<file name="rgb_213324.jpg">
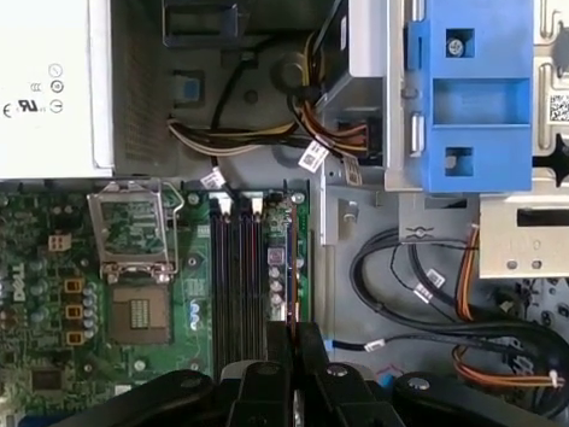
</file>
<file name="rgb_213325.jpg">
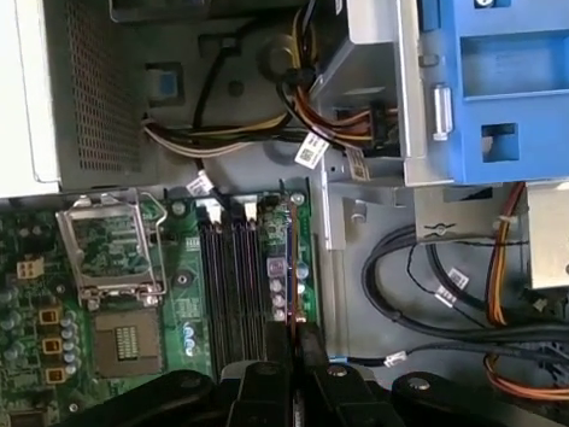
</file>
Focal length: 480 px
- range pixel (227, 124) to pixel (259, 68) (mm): 41
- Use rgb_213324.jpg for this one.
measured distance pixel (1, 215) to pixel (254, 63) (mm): 205
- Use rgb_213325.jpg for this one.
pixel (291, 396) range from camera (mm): 114
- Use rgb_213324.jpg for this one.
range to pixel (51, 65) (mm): 177
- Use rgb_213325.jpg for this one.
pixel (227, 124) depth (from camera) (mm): 292
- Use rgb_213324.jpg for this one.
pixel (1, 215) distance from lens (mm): 319
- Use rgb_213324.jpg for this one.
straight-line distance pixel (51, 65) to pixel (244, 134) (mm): 162
